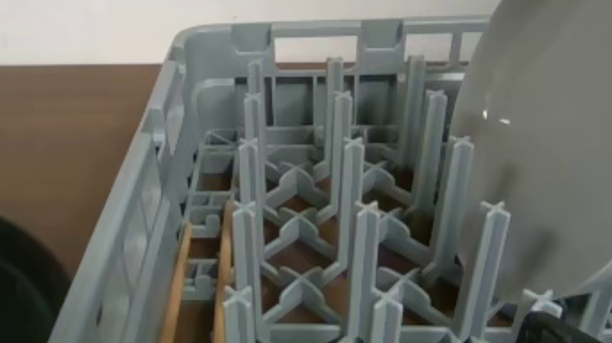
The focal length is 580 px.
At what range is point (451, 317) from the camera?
12.65 inches

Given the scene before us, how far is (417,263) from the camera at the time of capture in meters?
0.354

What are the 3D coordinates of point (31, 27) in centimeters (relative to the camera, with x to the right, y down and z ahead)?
(-30.6, -16.0, 60.1)

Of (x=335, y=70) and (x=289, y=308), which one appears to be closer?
(x=289, y=308)

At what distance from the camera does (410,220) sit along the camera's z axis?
0.383 metres

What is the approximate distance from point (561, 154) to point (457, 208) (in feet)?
0.188

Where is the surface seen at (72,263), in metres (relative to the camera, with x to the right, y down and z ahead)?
(-0.150, 0.059, 0.360)

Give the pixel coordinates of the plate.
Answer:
(602, 92)

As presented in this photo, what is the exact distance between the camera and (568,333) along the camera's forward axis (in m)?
0.090

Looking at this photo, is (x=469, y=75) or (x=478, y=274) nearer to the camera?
(x=478, y=274)

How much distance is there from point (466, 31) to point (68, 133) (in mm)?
342

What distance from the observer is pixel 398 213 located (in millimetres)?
373

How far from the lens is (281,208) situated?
375mm

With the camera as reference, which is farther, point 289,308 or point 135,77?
point 135,77

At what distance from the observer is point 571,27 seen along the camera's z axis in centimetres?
31.7

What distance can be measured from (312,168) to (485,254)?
16.9 cm

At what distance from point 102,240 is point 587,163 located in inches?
8.76

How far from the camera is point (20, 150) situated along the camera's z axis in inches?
18.68
